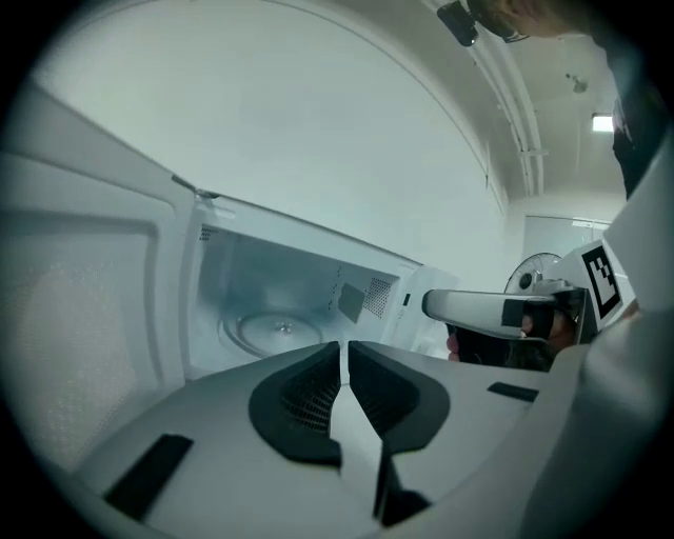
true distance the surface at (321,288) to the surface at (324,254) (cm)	24.4
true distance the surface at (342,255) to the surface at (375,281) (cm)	12.0
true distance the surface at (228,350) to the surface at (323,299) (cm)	26.1
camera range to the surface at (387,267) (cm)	24.3
